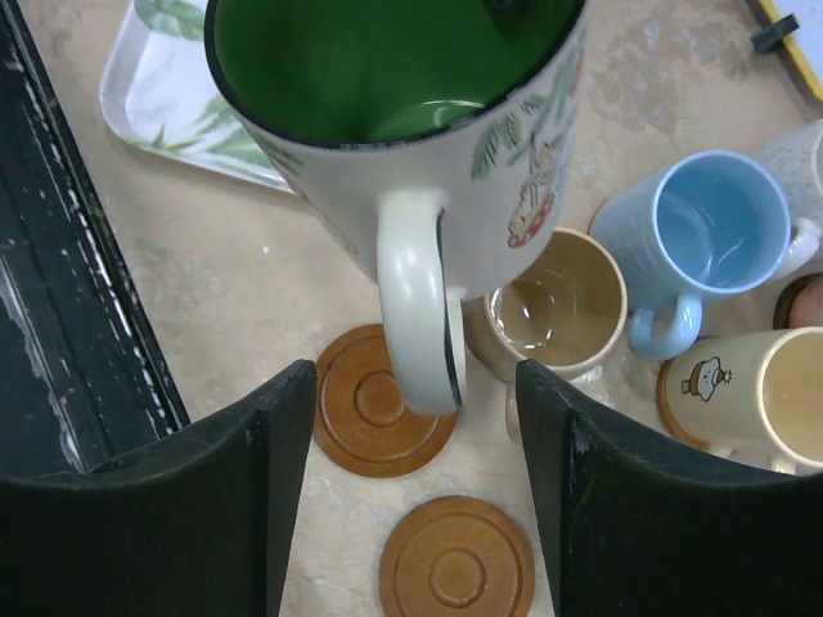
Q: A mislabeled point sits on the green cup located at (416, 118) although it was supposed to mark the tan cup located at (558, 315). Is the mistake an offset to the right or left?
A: Left
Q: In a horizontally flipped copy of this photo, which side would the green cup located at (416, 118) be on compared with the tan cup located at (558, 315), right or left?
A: Right
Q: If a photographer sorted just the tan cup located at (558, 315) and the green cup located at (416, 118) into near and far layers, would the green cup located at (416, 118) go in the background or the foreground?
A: The foreground
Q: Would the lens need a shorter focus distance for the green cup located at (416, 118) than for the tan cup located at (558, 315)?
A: Yes
